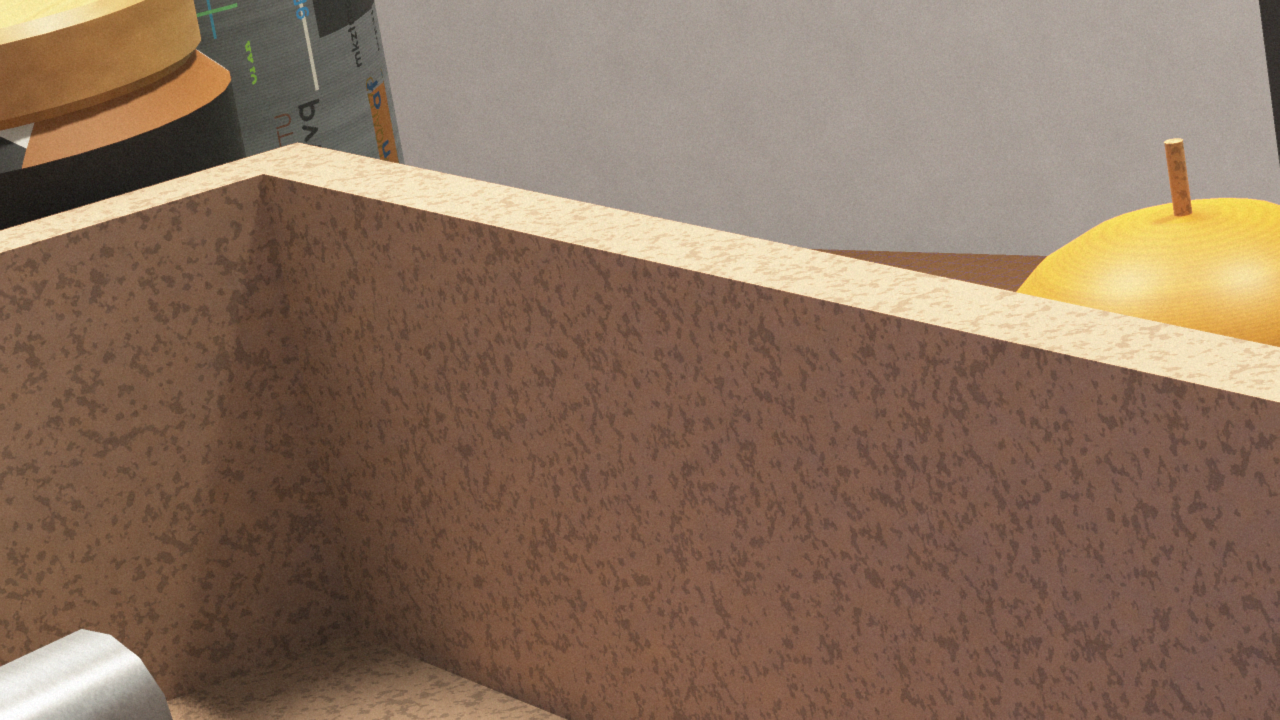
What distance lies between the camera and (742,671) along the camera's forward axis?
53.1 centimetres

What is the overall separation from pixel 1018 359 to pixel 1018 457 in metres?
0.012

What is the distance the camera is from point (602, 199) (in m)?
4.332

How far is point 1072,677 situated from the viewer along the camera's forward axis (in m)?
0.469

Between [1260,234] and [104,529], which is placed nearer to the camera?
[1260,234]

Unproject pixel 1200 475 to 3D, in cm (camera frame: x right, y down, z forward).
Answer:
(5.9, 1.2, 43.8)

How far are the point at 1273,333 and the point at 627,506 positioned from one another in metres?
0.087

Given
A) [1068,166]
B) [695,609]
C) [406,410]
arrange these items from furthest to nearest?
[1068,166] → [406,410] → [695,609]

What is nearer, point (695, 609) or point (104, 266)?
point (695, 609)

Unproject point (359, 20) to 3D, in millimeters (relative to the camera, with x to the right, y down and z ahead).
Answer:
(-49, -59, 721)

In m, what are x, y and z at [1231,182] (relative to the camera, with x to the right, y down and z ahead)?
(0.549, -0.165, 3.859)

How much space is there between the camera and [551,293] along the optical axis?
0.544 m

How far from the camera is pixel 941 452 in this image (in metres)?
0.478

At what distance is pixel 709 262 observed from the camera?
0.515 metres

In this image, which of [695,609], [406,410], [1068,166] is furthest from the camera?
[1068,166]

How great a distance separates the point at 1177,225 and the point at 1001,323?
92 millimetres

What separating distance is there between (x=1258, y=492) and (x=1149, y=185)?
3.513 meters

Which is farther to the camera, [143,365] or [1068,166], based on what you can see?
[1068,166]

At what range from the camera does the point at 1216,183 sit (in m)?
3.869

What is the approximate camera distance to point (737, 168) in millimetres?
4209

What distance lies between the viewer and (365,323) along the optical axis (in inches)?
23.33

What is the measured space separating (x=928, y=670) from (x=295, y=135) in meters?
0.244

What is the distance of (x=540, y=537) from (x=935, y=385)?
0.345 feet
